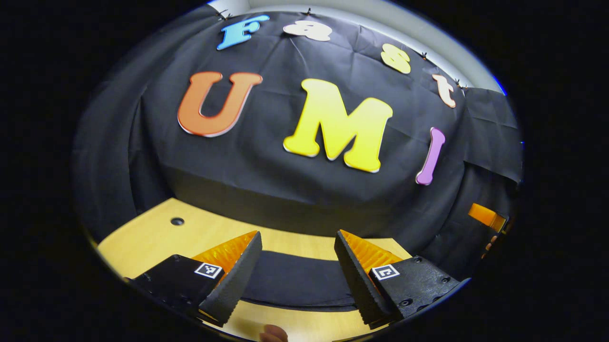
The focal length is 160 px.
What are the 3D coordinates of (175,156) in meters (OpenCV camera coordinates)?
(-0.460, -0.068, 0.390)

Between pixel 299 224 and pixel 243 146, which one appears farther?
pixel 299 224

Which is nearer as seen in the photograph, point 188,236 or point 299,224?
point 188,236

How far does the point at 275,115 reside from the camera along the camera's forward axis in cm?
42.7

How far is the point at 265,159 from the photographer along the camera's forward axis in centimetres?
43.7

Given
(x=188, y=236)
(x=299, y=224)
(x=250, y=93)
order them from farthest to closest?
(x=299, y=224) → (x=250, y=93) → (x=188, y=236)

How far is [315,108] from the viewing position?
17.07 inches

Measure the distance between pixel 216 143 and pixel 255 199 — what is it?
9.64 inches

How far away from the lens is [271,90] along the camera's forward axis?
1.356 feet

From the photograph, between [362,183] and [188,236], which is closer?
[188,236]

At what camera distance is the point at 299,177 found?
459 millimetres

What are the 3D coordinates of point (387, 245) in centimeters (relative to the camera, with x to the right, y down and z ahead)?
(38.2, 38.3, 54.2)

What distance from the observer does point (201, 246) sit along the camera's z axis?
30.5cm

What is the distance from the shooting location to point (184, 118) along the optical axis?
376mm

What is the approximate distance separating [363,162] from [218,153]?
0.469m

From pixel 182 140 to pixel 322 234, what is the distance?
669 millimetres

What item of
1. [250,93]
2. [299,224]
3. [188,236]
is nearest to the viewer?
[188,236]

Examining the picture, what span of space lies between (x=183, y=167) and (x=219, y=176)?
155mm

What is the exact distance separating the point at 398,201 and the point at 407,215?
15.7 cm

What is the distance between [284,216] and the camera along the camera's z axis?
508mm

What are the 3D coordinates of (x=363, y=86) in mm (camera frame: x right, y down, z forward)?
(219, -361, 436)

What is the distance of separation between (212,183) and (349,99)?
0.556 m

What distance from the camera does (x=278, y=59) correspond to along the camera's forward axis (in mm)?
392
